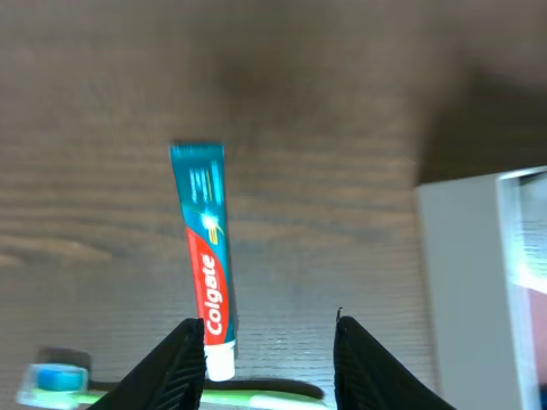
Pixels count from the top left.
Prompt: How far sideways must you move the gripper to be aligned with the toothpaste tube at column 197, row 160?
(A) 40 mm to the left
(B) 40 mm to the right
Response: (A)

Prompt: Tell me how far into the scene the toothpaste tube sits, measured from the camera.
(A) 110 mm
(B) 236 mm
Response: (B)

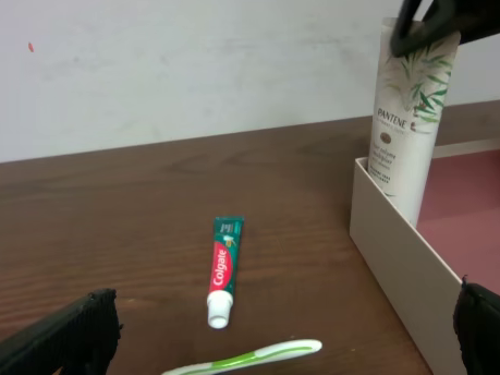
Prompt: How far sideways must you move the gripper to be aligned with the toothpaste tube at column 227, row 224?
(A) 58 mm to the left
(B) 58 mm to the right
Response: (A)

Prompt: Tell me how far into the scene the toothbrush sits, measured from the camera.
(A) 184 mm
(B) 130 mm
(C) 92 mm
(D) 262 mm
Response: (D)

